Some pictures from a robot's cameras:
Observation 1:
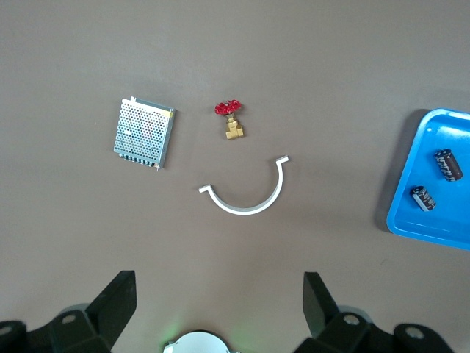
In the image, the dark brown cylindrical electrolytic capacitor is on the right.
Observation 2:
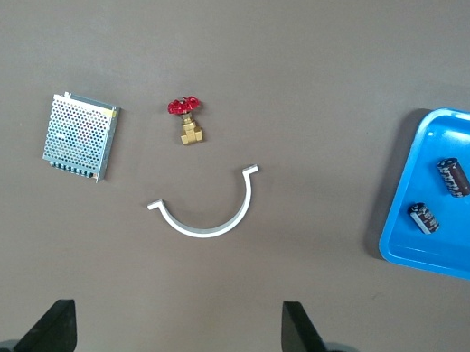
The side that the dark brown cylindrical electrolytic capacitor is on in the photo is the right.
